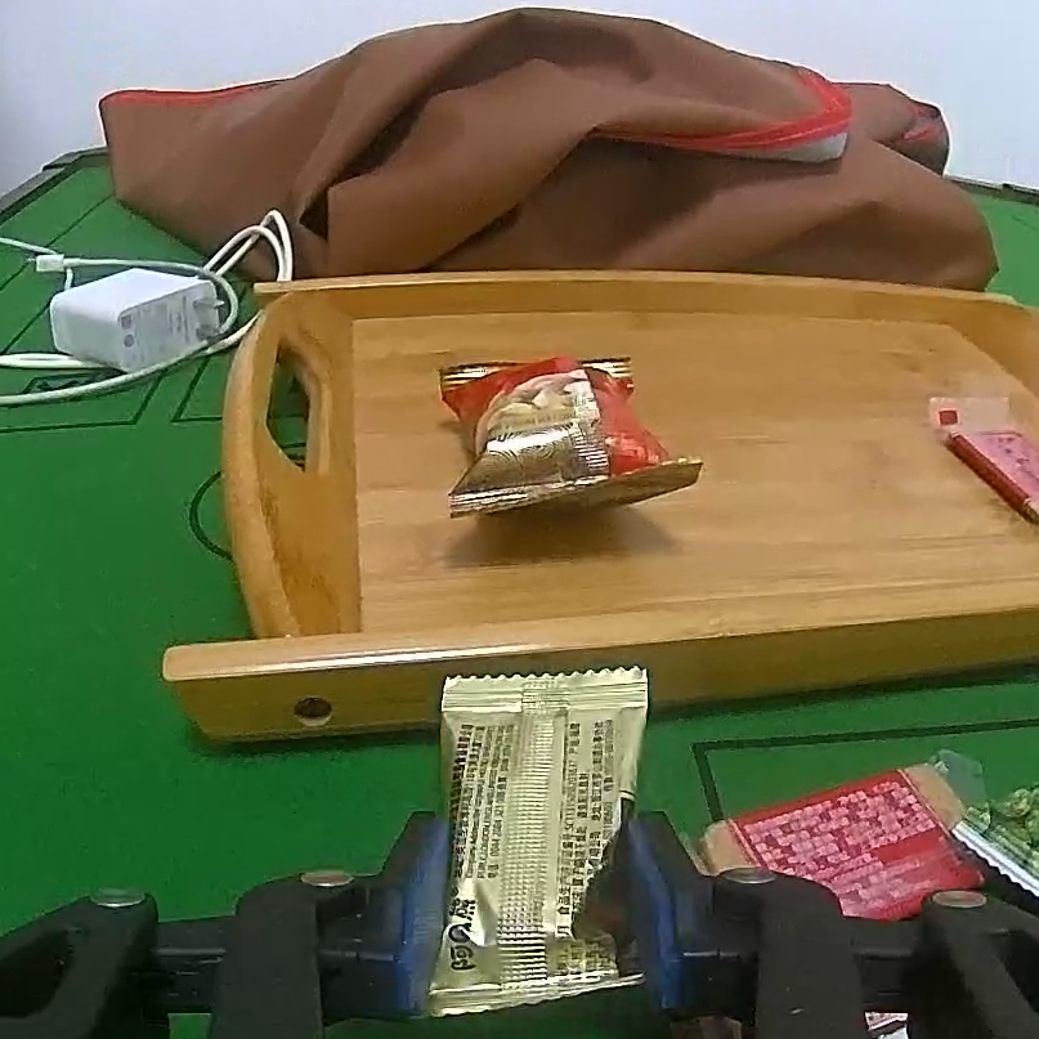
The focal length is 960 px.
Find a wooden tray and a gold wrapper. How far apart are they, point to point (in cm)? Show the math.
Wooden tray: at (832, 550), depth ≈ 27.7 cm
Gold wrapper: at (538, 753), depth ≈ 15.6 cm
Difference in the image plane ≈ 9.5 cm
Depth difference = 27.7 - 15.6 = 12.1 cm
Total distance = sqrt(difference in the image plane^2 + depth difference^2) = sqrt(9.5^2 + 12.1^2) = 15.4 cm
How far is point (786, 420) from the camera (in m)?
0.34
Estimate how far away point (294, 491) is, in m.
0.25
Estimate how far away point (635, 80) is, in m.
0.42
